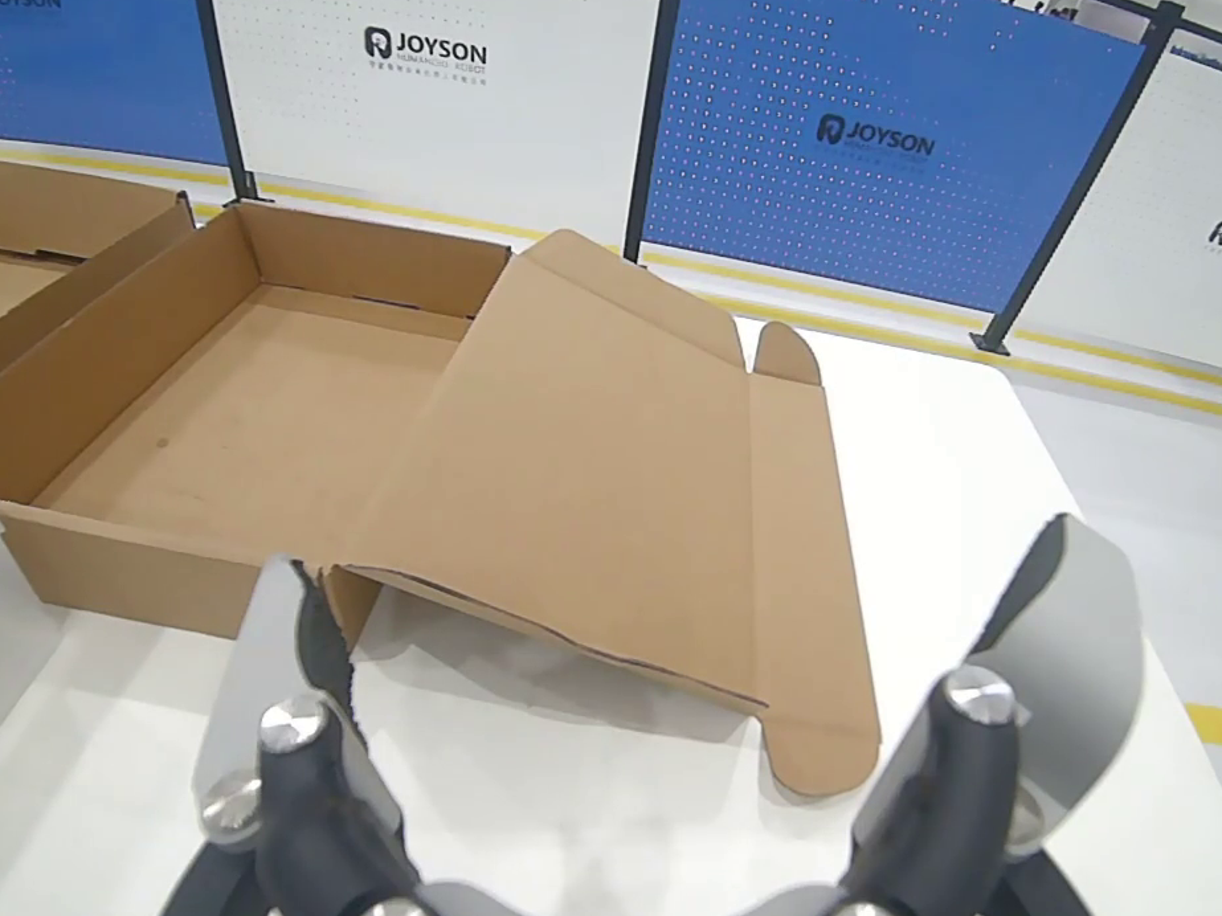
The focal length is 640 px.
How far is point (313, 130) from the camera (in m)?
2.206
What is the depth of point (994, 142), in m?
2.035
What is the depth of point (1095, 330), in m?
2.450
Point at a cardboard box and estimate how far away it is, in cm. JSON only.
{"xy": [575, 462], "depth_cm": 34.8}
